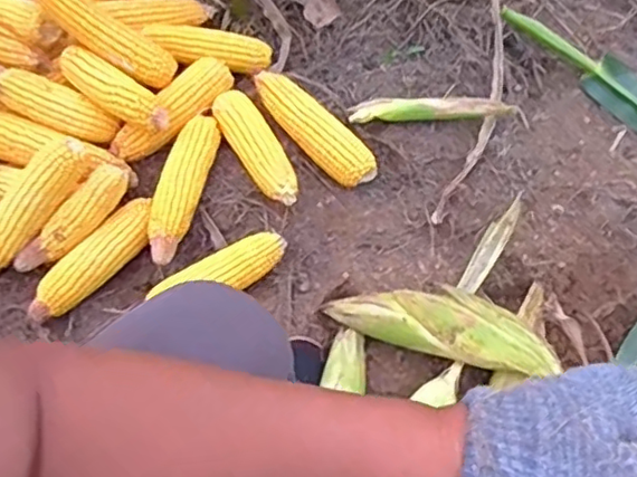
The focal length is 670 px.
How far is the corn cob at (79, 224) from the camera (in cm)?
85.7
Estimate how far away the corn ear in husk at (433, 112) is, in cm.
95.3
